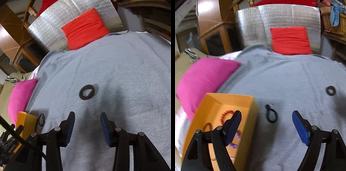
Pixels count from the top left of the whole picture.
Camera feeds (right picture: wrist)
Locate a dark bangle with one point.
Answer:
(208, 127)

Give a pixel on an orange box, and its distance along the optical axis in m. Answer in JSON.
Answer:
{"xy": [245, 100], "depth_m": 0.212}

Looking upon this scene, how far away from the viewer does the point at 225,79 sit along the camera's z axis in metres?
0.37

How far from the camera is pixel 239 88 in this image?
347mm

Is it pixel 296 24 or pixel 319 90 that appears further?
pixel 296 24

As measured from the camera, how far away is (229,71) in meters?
0.39

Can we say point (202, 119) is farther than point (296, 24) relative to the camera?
No

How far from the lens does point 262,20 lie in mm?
705

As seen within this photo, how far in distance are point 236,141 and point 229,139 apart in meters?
0.14

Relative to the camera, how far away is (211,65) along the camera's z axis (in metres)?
0.36

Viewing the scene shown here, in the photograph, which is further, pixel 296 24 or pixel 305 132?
pixel 296 24

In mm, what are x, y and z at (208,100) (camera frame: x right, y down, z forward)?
(-198, 53, 258)

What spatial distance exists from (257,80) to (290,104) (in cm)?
18.5

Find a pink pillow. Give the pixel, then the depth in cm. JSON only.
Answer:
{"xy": [204, 80], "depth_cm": 29.8}

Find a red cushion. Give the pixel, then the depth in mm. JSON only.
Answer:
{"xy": [290, 40], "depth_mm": 668}

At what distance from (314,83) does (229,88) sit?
14.72 inches

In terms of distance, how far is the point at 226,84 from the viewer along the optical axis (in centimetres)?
36.4

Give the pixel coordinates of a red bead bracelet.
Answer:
(227, 114)

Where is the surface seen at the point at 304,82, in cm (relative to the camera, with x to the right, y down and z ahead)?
(17.4, -1.3, 28.9)

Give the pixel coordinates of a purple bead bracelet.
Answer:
[235,145]

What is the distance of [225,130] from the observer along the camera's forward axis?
67 millimetres

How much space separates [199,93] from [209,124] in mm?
132

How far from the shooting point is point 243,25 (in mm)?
765
